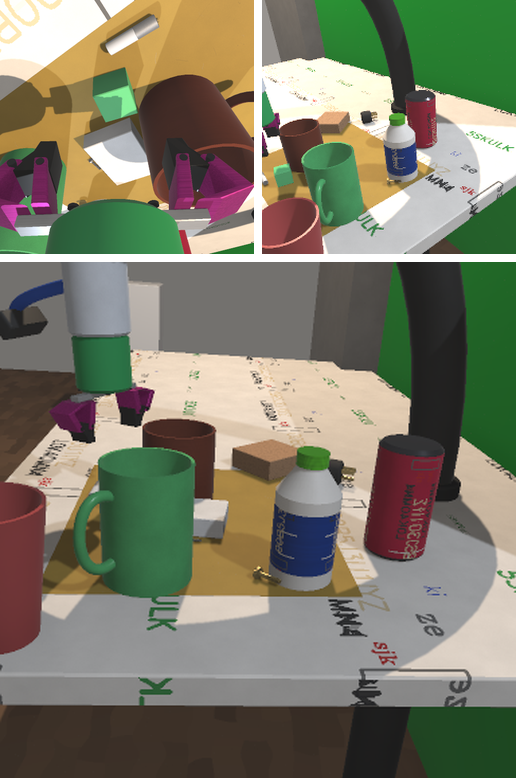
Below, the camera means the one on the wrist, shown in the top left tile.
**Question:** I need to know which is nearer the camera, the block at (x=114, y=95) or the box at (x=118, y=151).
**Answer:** The closer one is the block.

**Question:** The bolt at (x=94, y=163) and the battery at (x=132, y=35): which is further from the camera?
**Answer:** The more distant is the bolt.

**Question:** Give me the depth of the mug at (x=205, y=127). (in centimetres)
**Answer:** The camera is 16.4 centimetres from the mug at (x=205, y=127).

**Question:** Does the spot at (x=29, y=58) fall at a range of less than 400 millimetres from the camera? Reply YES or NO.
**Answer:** YES.

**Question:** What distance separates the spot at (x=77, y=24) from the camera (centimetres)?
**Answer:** Roughly 17.5 centimetres from the viewpoint.

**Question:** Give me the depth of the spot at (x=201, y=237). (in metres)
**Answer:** It's roughly 0.516 metres from the lens.

